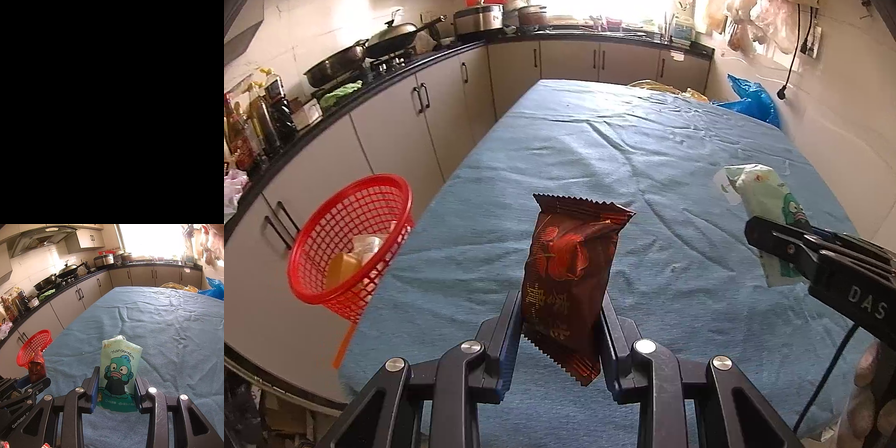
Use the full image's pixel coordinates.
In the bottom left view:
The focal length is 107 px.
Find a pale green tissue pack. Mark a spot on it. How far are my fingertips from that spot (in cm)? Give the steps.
Where the fingertips would meet: at (115, 370), depth ≈ 12.9 cm
Pale green tissue pack: at (119, 374), depth ≈ 9.4 cm
Forward = object depth - fingertip depth = 9.4 - 12.9 = -3.5 cm
Right of the fingertips ≈ 0.3 cm
Down from the fingertips ≈ -0.5 cm
Distance = √(forward² + right² + down²) = √((-3.5)² + 0.3² + (-0.5)²) = 3.5 cm
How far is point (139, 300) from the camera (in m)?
0.422
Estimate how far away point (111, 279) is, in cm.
158.2
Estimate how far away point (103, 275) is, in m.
1.414
